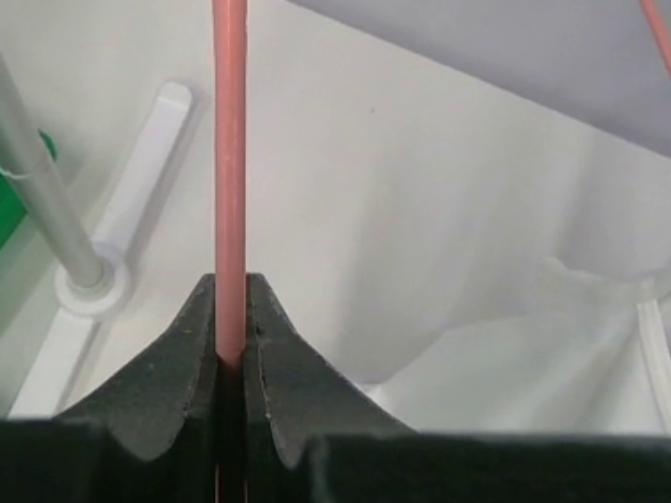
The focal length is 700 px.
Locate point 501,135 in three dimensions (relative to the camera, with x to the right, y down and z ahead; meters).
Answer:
(0.147, -0.105, 0.641)

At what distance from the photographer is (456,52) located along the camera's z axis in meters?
0.65

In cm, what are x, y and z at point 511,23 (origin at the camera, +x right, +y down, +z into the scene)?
(14.7, -19.2, 59.2)

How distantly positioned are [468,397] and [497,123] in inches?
13.29

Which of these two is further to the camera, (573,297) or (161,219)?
(161,219)

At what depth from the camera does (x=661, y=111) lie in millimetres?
624

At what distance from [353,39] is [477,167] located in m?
0.17

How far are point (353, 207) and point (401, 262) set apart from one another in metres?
0.06

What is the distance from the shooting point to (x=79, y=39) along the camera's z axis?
0.60 metres

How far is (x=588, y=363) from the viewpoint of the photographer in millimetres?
303

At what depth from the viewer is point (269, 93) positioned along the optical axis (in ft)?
2.02

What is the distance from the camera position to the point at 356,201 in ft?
1.96

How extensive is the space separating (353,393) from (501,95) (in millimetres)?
607

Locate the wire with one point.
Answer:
(228, 25)

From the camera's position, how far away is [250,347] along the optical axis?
0.10m

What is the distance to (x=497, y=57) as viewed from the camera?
63.4 cm

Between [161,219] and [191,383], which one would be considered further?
[161,219]

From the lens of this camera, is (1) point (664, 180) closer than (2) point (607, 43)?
No
